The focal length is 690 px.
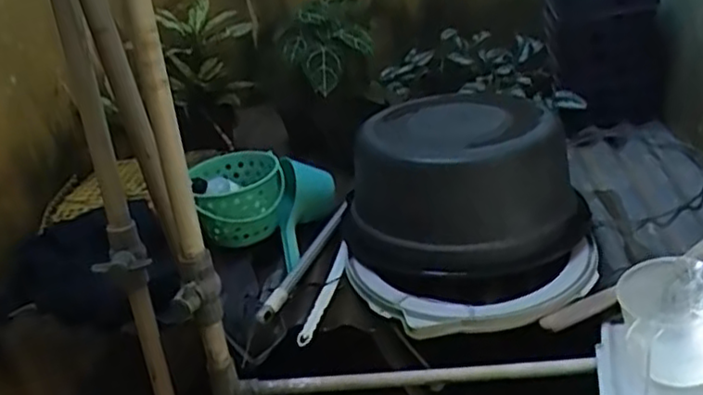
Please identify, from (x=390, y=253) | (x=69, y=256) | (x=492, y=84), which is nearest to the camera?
(x=390, y=253)

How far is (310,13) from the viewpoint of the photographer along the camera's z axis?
1.55 meters

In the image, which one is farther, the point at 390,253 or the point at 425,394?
the point at 425,394

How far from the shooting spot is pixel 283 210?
1.30m

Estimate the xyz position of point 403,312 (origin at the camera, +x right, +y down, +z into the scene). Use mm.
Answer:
(79, 173, 1048)

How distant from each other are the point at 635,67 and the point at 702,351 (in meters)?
0.85

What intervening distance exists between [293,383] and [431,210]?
1.127ft

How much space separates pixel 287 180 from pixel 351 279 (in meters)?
0.25

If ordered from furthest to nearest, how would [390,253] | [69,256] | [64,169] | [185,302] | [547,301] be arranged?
[64,169] > [69,256] > [390,253] > [547,301] > [185,302]

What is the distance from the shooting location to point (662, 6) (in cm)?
146.7

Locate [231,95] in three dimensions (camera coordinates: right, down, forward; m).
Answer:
(-0.276, -0.233, 1.593)

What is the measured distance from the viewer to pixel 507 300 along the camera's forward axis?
3.440 feet

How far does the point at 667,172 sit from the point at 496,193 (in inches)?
19.69

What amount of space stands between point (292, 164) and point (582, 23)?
723 millimetres

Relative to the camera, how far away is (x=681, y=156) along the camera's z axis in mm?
1406

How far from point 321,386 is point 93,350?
469mm

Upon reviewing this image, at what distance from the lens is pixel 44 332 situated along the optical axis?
3.997 feet

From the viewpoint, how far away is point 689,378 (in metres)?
0.89

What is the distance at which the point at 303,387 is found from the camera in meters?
1.02

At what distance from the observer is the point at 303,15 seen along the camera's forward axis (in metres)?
1.55

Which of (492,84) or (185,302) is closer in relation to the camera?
(185,302)

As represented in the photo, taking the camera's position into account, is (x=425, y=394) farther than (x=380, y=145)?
Yes

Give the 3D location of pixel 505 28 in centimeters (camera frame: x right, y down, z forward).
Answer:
(38.9, -42.7, 174.8)
